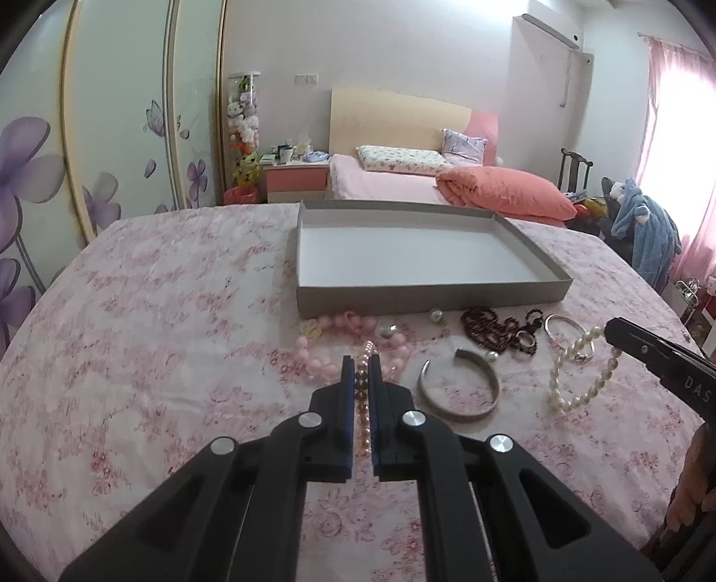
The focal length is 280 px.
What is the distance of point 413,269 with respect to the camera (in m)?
0.32

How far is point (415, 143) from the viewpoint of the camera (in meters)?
2.04

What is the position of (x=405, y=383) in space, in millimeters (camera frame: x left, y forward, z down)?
(-35, 199, 68)

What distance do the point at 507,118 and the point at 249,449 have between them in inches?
114.67

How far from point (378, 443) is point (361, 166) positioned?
195.5 cm

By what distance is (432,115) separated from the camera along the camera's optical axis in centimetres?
191.2

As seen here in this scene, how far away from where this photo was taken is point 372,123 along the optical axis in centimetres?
190.9

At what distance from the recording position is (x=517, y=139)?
213.5 cm

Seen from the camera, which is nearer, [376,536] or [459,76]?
[376,536]

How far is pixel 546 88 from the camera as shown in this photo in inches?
70.28

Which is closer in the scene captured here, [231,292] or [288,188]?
[231,292]

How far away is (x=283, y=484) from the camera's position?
0.05 meters

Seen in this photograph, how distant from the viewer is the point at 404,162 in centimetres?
173.7

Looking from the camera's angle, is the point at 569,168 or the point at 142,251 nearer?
the point at 142,251

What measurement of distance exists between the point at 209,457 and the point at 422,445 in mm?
53

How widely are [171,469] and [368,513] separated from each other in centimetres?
12.4

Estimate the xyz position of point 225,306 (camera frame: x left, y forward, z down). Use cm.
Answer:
(12.4, 24.6, 1.4)

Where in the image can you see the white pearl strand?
(581,370)
